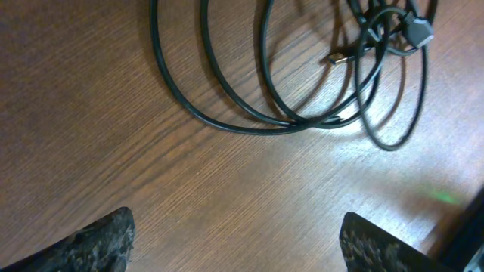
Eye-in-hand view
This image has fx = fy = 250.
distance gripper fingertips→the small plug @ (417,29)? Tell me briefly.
Distance from the claw tips to the small plug @ (417,29) is estimated at 261 millimeters.
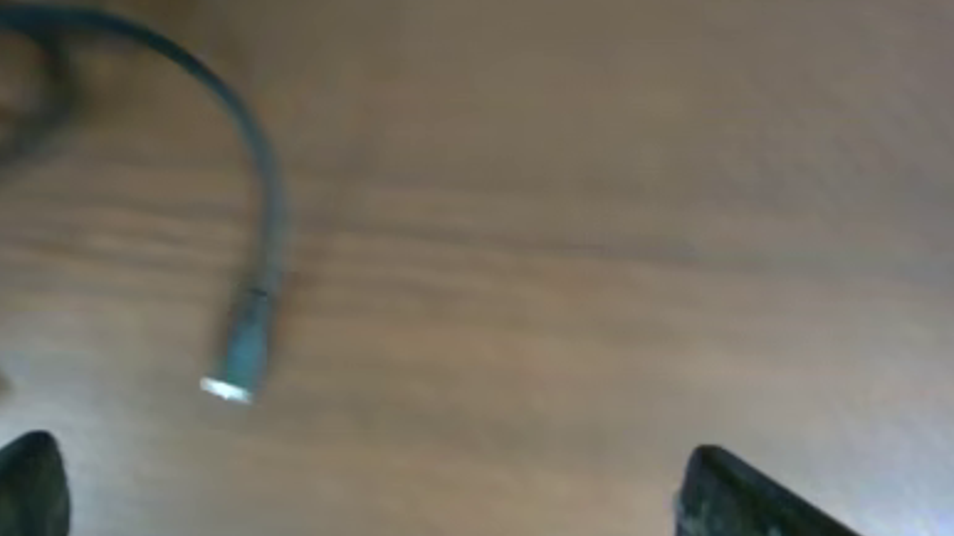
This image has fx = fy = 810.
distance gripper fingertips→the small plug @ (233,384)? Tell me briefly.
Distance from the claw tips to the small plug @ (233,384) is estimated at 225 millimeters.
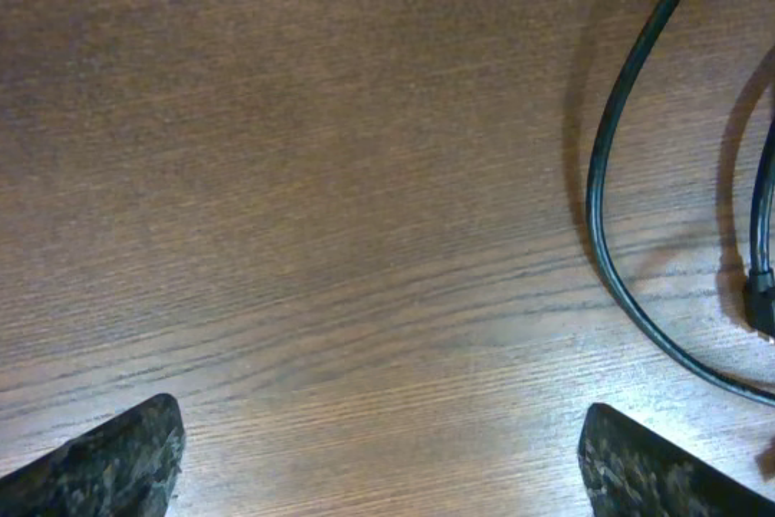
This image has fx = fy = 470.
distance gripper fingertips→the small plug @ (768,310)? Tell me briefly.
Distance from the claw tips to the small plug @ (768,310) is estimated at 179 millimeters.
